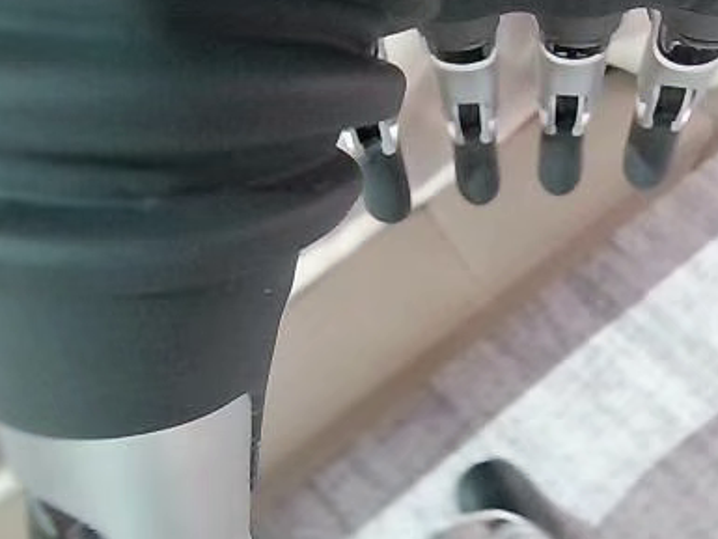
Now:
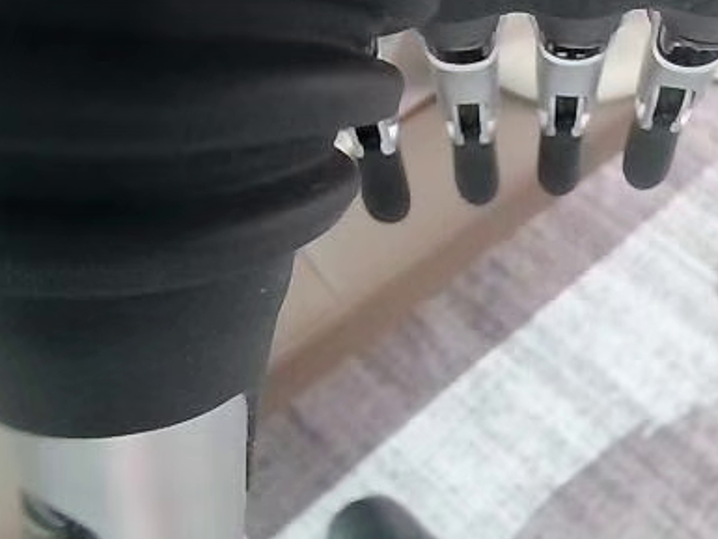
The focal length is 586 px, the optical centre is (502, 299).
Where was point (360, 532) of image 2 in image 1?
[485, 490]
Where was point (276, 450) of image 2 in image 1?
[411, 412]
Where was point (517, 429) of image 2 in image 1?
[629, 405]
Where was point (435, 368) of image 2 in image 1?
[550, 342]
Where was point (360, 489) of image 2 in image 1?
[483, 452]
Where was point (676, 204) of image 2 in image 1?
out of view
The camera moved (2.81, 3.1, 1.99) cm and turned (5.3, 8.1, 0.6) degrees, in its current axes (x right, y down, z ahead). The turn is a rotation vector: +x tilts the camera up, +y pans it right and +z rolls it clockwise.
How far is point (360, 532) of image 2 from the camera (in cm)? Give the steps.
Match in image 1: (485, 490)
Lens distortion: small
Without the rotation = (485, 490) rotated by (-5.3, -8.1, -0.6) degrees = (401, 556)
Parallax in x = 401 − 360 = 41 px
Pixels from centre = 401 − 502 = -101 px
Depth = (focal length × move right − pixels from centre × move ahead) ÷ parallax = (586 × 2.81 − (-101) × 1.99) ÷ 41 = (1646.66 − (-200.99)) ÷ 41 = 1847.65 ÷ 41 = 45.1 cm
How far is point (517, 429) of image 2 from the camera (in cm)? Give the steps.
Match in image 1: (629, 405)
Lens distortion: small
Without the rotation = (629, 405) rotated by (-5.3, -8.1, -0.6) degrees = (547, 458)
Parallax in x = 547 − 517 = 30 px
Pixels from centre = 547 − 502 = 45 px
Depth = (focal length × move right − pixels from centre × move ahead) ÷ parallax = (586 × 2.81 − 45 × 1.99) ÷ 30 = (1646.66 − 89.55) ÷ 30 = 1557.11 ÷ 30 = 51.9 cm
